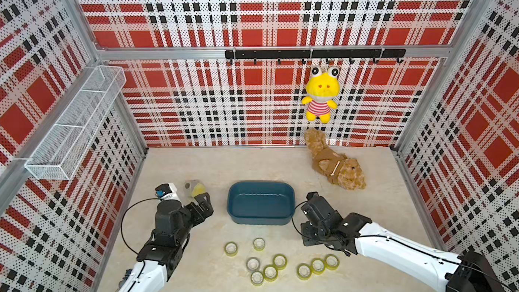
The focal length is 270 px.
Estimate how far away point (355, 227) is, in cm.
59.3
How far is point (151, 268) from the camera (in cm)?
55.6
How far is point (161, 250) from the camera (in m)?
0.605
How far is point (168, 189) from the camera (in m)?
0.745
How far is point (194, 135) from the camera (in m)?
1.256
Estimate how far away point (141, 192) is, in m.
1.108
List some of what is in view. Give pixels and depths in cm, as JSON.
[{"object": "yellow tape roll two", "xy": [259, 244], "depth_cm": 93.9}, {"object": "yellow tape roll four", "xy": [279, 261], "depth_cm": 90.4}, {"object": "yellow tape roll seven", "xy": [304, 272], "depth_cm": 87.7}, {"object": "yellow tape roll one", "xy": [230, 249], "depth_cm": 92.4}, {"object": "yellow tape roll six", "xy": [270, 272], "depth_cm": 87.9}, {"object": "teal plastic storage box", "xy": [254, 203], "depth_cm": 105.8}]
